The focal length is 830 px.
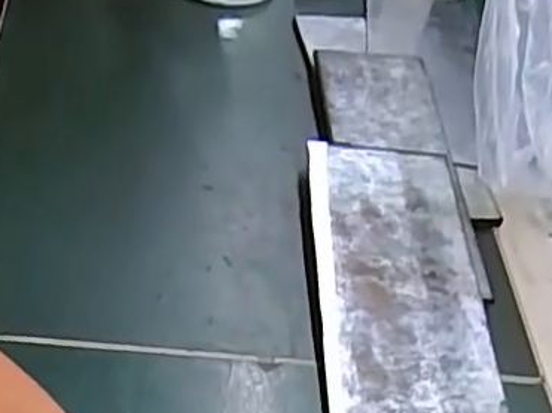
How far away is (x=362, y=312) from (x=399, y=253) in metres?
0.048

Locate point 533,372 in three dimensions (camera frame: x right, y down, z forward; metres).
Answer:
(0.125, 0.083, 0.426)

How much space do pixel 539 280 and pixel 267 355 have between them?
16.3 cm

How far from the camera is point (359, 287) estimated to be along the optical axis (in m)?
0.428

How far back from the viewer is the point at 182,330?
39.7 cm

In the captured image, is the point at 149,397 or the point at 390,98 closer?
the point at 149,397

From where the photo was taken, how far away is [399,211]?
47.3cm

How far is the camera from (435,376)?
40.1 centimetres

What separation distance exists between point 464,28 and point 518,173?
0.753ft

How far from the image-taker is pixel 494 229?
49.6 centimetres

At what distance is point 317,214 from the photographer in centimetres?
46.5

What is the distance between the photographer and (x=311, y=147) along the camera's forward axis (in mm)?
486

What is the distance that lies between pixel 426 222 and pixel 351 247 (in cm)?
5.0

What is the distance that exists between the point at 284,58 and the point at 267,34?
0.027 meters

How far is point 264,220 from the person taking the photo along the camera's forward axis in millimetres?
470

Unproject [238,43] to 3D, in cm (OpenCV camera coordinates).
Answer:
(-2.8, -11.4, 60.9)

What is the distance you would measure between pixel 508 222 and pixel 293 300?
15.4cm

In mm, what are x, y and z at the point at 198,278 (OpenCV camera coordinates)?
(-40, 37, 427)

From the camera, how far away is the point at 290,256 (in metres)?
0.455

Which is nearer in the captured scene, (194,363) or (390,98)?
(194,363)
